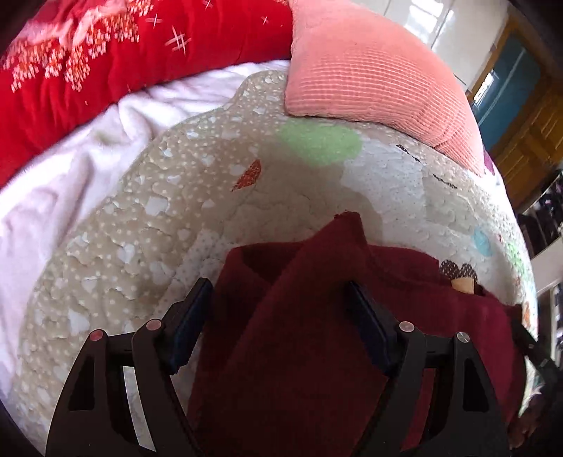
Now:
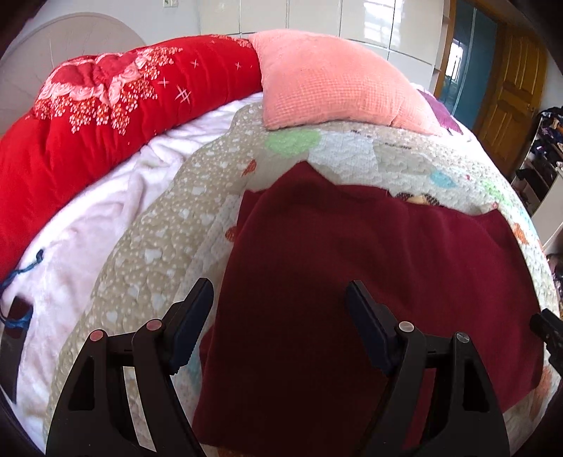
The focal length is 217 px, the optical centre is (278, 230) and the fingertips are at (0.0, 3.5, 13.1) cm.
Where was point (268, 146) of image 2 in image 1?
[284, 140]
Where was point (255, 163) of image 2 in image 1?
[259, 169]
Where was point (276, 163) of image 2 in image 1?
[292, 176]
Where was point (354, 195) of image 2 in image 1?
[401, 278]
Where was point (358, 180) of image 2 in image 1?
[403, 233]
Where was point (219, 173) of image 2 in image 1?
[197, 176]
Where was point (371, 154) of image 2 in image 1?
[420, 189]
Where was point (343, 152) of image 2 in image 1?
[388, 177]
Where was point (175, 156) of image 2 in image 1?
[141, 131]
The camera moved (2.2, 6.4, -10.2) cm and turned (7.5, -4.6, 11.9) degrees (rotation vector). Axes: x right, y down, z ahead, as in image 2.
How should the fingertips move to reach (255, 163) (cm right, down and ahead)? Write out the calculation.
In image 1: (259, 169)
Lens distortion: small
Without the rotation = (259, 169) rotated by (-7.5, 4.6, -11.9) degrees = (268, 202)
Parallax in y = 202 - 163 = 39 px
Pixels from centre = 202 - 230 = -28 px
Depth = (focal length * move down - pixels from centre * move ahead) / parallax = (217 * 6.4 - (-28) * (-10.2)) / 39 = (1388.8 - 285.6) / 39 = 1103.2 / 39 = 28.3 cm
Right of the camera ~ -3.1 cm
Down from the camera ~ -9.0 cm
From the fingertips = (right, down, depth) - fingertips = (-3.1, -9.0, 28.3) - (0.0, 3.5, 13.1) = (-3.1, -12.5, 15.2) cm
Between the fingers? no
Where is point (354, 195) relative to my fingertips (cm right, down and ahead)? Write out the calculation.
In image 1: (401, 278)
Lens distortion: too large to triangulate
Estimated depth ~ 20.4 cm
Right of the camera ~ 7.4 cm
Down from the camera ~ -3.4 cm
From the fingertips = (right, down, depth) - fingertips = (7.4, -3.4, 20.4) - (0.0, 3.5, 13.1) = (7.4, -6.9, 7.3) cm
Between the fingers? no
